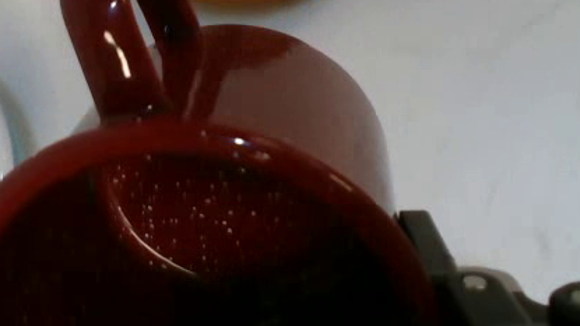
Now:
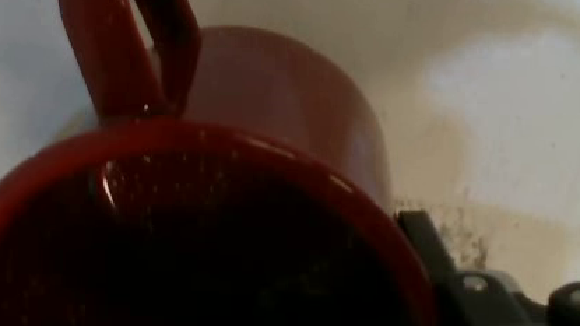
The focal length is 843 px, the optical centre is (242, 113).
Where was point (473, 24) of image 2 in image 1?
hidden
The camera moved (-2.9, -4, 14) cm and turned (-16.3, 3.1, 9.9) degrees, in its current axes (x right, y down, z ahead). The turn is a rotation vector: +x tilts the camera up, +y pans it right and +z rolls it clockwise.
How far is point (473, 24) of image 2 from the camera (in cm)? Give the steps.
In image 1: hidden, so can't triangulate
Estimated depth ~ 23.8 cm
